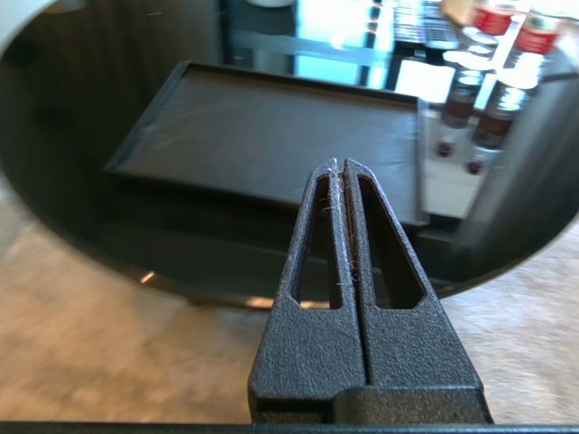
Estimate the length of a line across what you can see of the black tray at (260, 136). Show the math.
Physical size ≈ 36.2 cm
Endpoints: (140, 118), (420, 162)
Size in pixels = √((420 - 140)² + (162 - 118)²) = 283 px
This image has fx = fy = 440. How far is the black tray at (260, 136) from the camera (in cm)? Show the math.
Depth = focal length · physical size / size in pixels = 440 · 36.2 / 283 = 56.3 cm
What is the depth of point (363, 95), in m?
0.63
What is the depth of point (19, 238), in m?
0.97
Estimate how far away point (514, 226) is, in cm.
48.7
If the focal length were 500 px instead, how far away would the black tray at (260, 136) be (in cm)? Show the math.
Depth = focal length · physical size / size in pixels = 500 · 36.2 / 283 = 64.0 cm
